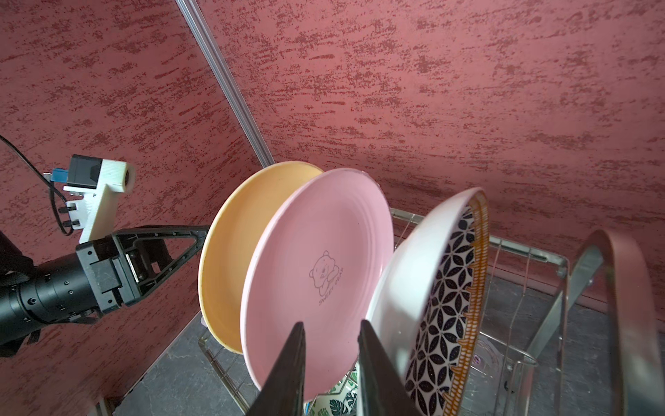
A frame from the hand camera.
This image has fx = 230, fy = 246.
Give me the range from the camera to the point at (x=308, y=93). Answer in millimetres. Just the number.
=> 546
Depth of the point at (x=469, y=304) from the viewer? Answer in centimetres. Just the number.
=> 22.4
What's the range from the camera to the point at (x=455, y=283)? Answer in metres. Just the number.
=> 0.225
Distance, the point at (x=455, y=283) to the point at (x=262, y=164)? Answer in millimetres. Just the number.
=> 744
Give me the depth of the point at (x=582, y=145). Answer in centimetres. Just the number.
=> 32.1
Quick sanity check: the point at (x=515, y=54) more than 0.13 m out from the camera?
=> yes
